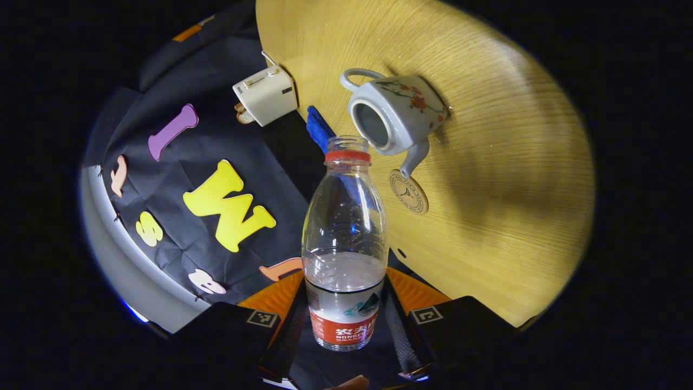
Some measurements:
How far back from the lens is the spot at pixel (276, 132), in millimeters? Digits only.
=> 560
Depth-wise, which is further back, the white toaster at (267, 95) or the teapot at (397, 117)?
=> white toaster
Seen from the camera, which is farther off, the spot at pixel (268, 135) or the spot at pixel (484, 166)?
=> spot at pixel (268, 135)
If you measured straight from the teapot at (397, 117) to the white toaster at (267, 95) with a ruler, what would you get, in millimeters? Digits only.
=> 408
